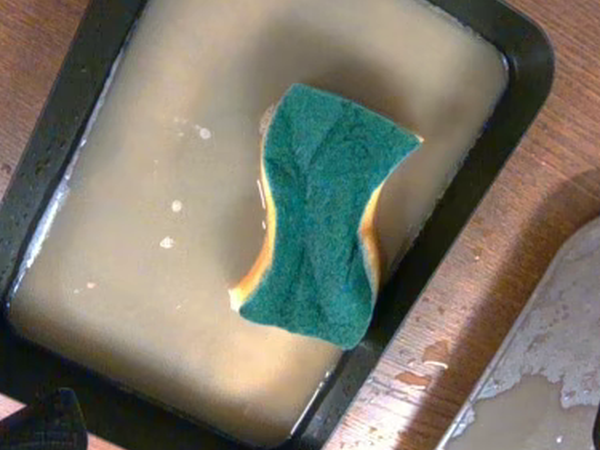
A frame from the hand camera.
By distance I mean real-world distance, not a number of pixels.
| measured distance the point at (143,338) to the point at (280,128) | 0.144 meters |
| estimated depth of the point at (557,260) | 0.272 meters |
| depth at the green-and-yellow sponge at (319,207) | 0.245 meters |
